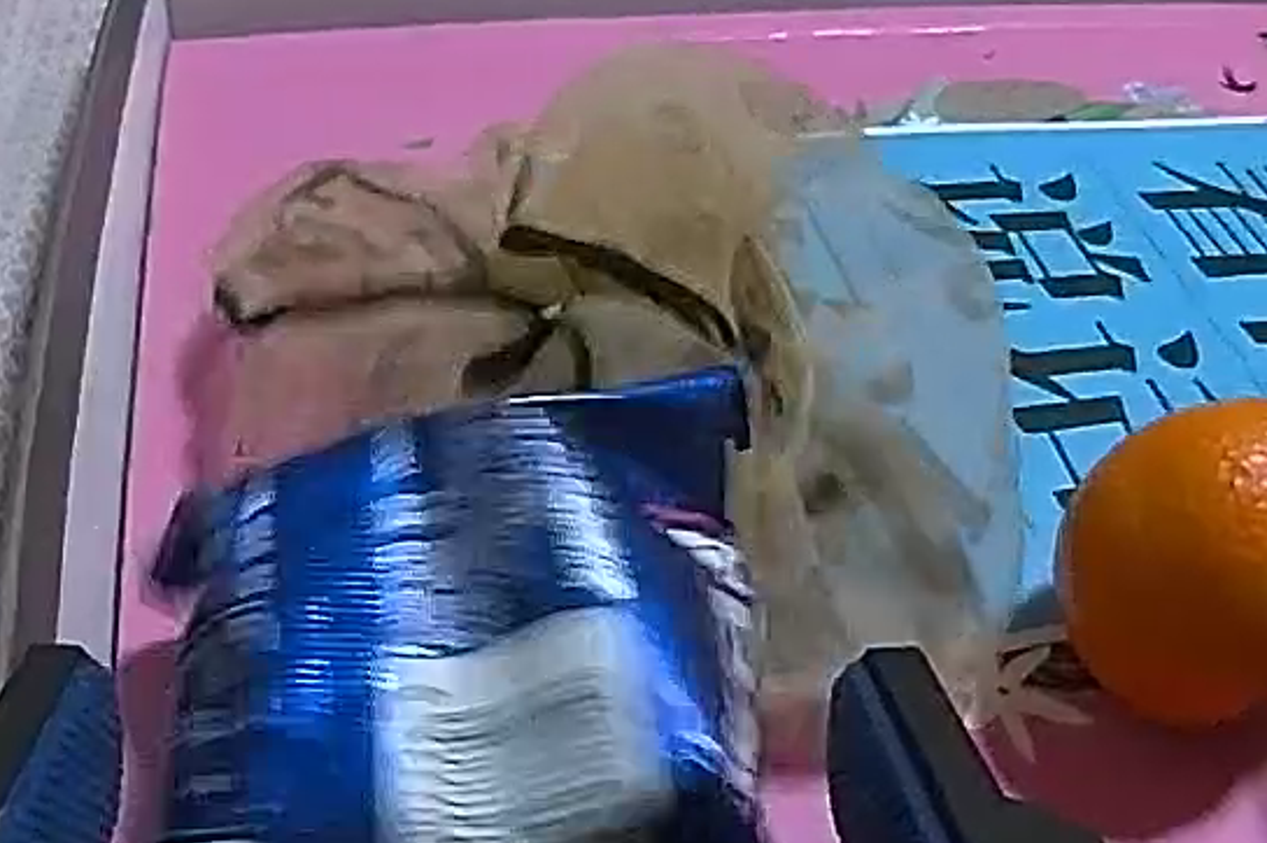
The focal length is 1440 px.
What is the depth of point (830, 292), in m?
0.166
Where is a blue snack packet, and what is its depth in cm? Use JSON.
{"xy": [464, 674], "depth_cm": 12.5}
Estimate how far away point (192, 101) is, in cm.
26.0
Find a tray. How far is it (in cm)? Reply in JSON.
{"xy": [282, 22], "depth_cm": 27.8}
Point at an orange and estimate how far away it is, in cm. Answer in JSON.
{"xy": [1214, 557], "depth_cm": 13.4}
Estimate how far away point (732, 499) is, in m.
0.148
